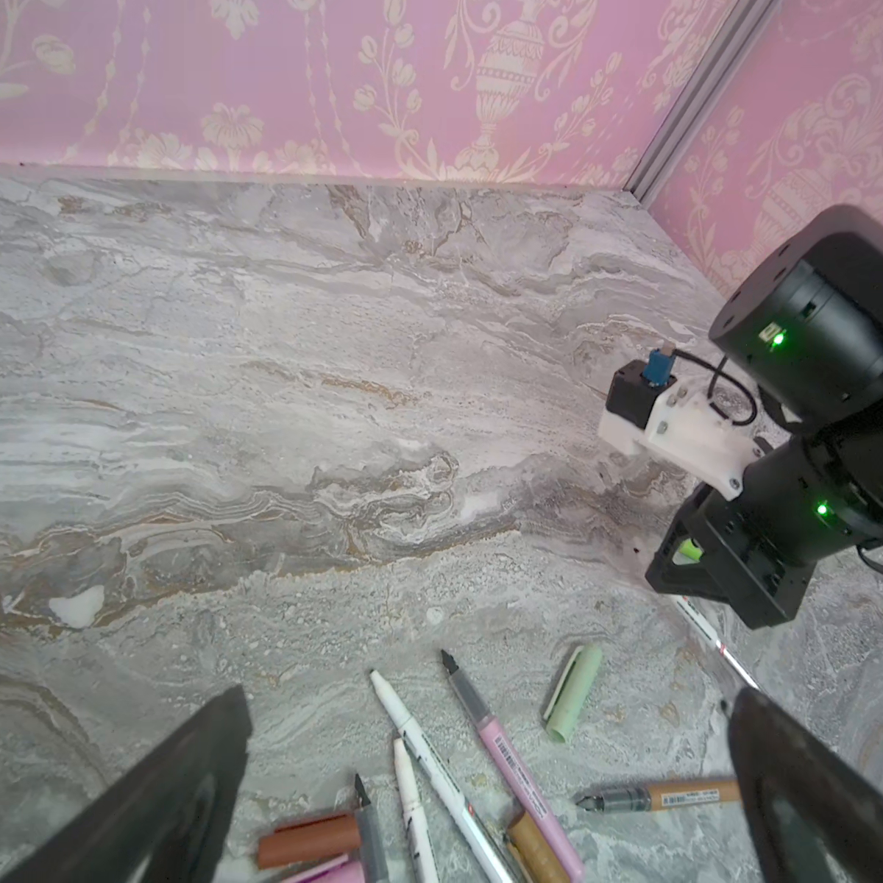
Decreasing the gripper's distance from the white pen @ (461, 811) requires a lateral move to the left.
compared to the brown pen cap @ (319, 838), the white pen @ (461, 811) is more to the right in this shot.
The vertical direction in the image that takes the gripper away from the white pen @ (461, 811) is up.
